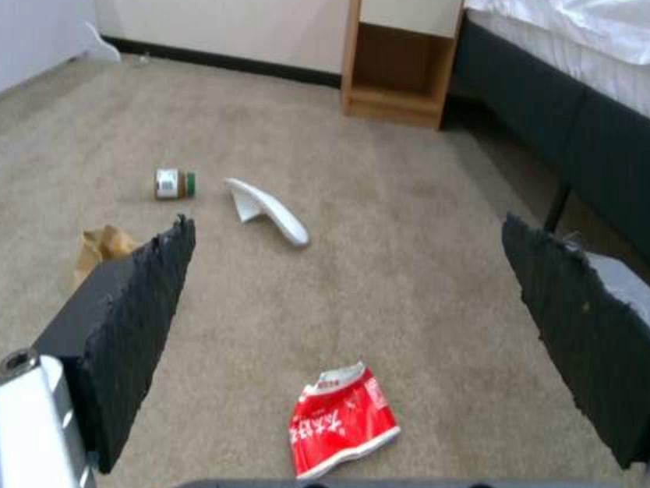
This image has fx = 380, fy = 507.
[request] What's the additional depth of point [251, 68] compared with point [432, 372]? Tell me briefly.
[reply] By about 109.9 cm.
[request] Range to point [372, 26]? Answer in a sentence.
[reply] It's 164.5 cm away.
[request] Tell me the distance between point [504, 55] and point [616, 195]. Tell me briefly.
[reply] Around 53.2 cm.
